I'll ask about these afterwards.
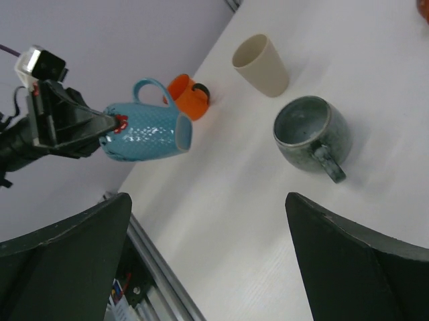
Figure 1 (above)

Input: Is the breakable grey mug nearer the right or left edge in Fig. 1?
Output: Right
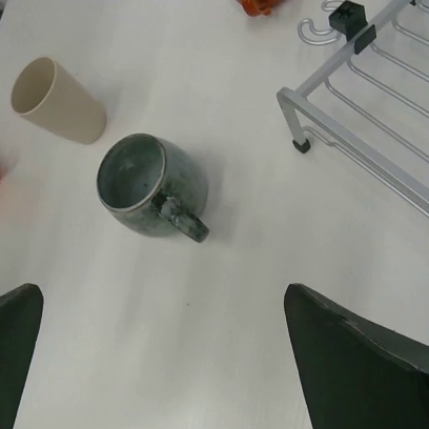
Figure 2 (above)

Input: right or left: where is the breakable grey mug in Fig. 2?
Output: Left
